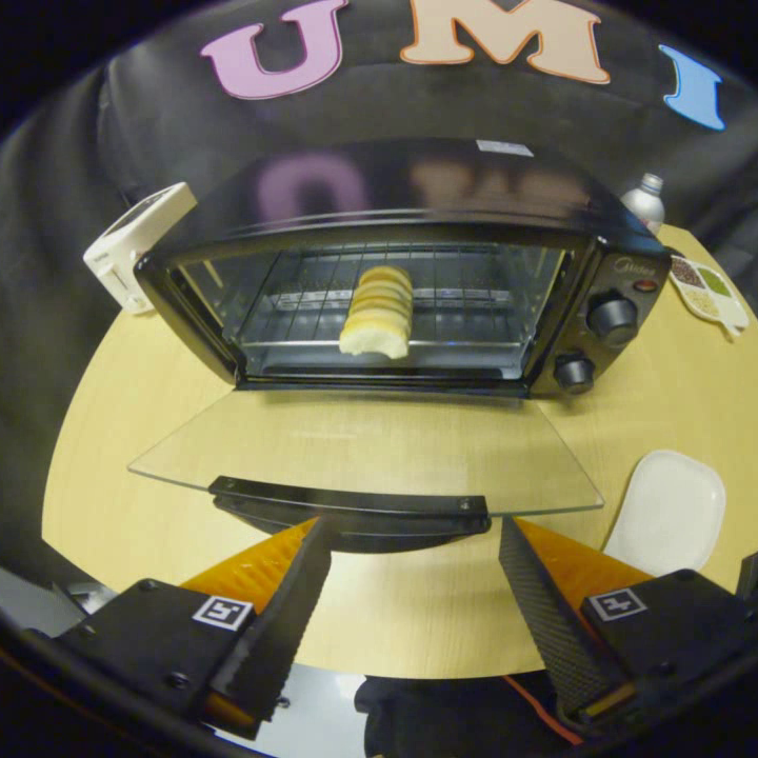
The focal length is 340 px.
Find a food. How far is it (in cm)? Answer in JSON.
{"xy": [377, 312], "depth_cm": 23.9}
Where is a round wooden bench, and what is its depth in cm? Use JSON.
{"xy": [154, 504], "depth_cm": 26.1}
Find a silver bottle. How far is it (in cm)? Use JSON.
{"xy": [645, 199], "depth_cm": 27.8}
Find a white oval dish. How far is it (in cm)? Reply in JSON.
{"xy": [671, 511], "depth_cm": 23.8}
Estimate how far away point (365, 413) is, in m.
0.324
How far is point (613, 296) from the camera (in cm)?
18.2
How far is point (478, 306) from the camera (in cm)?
33.9
